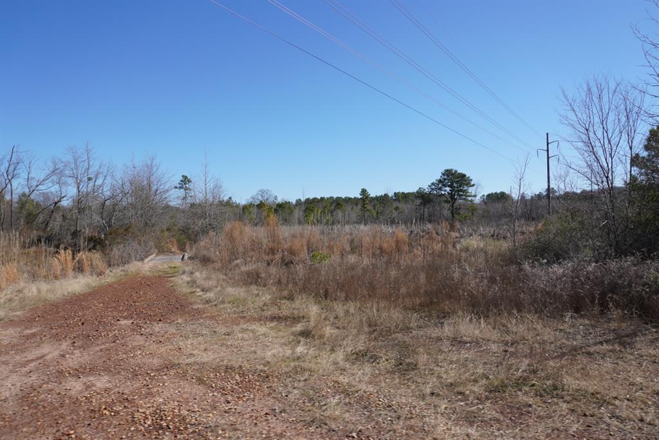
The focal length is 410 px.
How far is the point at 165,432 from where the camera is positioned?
345 cm

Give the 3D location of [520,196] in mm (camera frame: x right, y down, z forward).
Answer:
(7313, -900, 15719)

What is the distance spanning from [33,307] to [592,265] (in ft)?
39.8

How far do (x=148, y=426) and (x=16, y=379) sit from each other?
8.39ft

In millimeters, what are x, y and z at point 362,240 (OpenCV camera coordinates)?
(1206, 738, 14922)

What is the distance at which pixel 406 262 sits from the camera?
1145 cm

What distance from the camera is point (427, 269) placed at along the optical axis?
993 cm

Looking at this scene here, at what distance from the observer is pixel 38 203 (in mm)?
29812

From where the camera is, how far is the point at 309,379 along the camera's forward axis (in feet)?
15.4

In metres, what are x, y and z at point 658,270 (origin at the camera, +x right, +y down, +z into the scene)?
(5.71, 0.88, 7.13)

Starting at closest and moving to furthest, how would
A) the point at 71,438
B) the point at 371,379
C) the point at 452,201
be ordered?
the point at 71,438, the point at 371,379, the point at 452,201

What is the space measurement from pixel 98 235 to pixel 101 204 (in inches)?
503

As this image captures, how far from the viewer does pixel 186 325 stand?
25.2ft

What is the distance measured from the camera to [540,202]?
95.1ft

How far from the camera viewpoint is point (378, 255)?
44.3 ft

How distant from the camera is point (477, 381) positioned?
177 inches

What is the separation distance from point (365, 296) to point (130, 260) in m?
12.2

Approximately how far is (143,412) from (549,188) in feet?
73.7

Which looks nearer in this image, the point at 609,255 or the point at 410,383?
the point at 410,383

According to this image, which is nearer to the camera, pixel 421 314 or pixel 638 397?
pixel 638 397

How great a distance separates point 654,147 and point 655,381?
22.2 feet

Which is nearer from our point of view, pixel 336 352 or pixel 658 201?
pixel 336 352

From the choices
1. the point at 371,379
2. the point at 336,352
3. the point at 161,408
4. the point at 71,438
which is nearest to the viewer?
the point at 71,438
